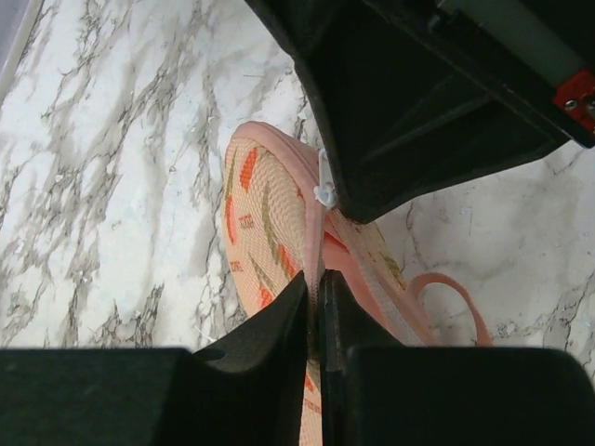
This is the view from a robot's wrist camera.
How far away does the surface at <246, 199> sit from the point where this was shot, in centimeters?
19.5
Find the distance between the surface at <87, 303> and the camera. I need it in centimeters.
39.7
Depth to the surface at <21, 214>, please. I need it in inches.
18.2
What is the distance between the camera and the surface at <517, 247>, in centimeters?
24.2
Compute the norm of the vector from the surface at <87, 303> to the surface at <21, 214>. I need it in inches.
5.7
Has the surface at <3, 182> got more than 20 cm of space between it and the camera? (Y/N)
Y
